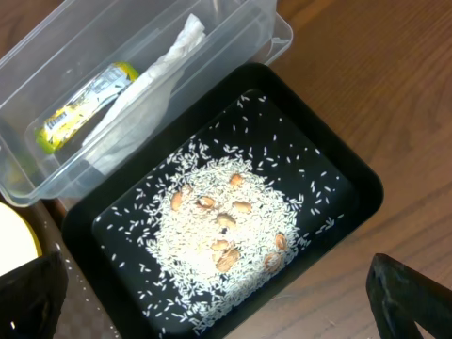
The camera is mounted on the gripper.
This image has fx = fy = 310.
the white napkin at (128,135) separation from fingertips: 9.2 inches
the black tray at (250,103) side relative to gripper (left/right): right
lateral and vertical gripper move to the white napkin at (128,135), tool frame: 3.3 inches left; 1.0 inches down
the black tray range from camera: 13.3 inches
